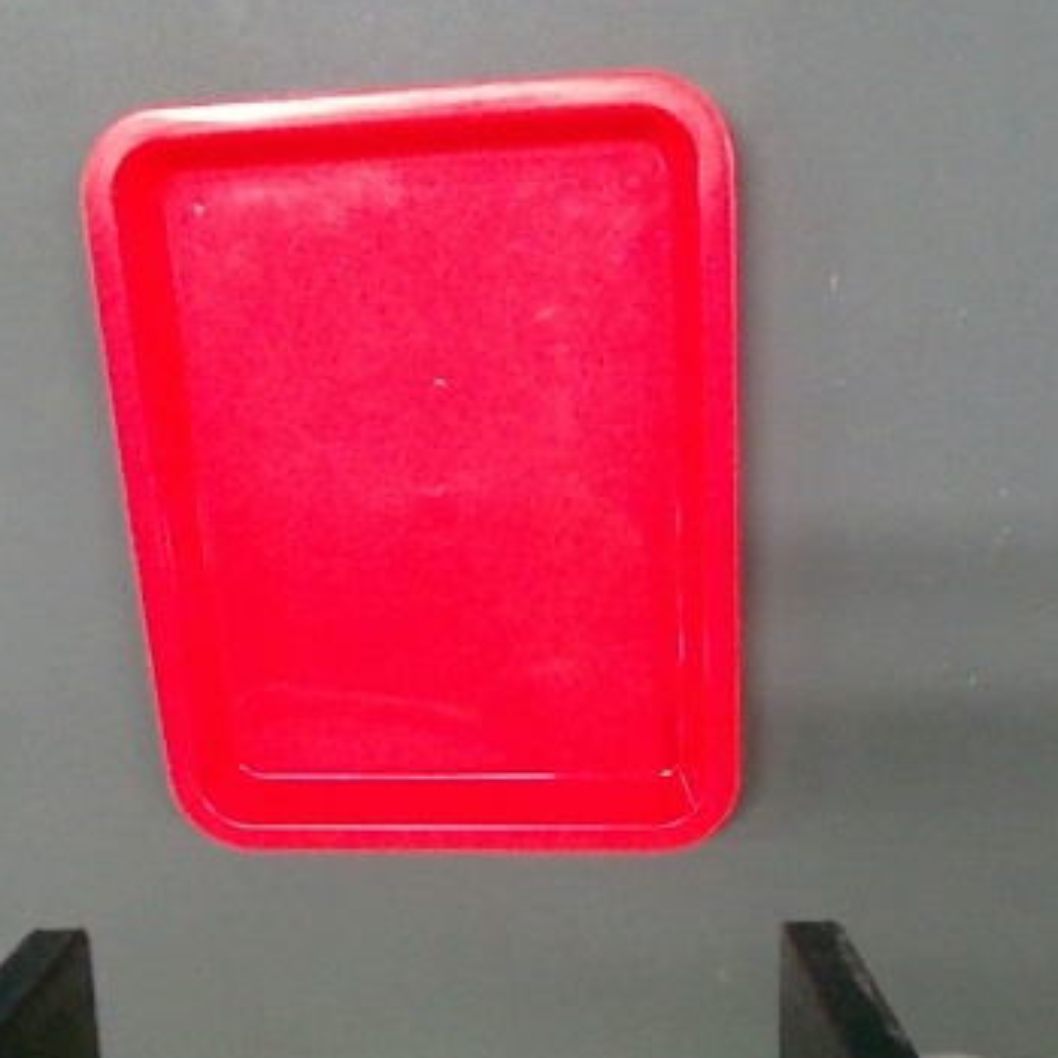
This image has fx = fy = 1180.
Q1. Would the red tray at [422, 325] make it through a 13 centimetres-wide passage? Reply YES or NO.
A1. NO

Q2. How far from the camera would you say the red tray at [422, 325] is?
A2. 0.506 metres

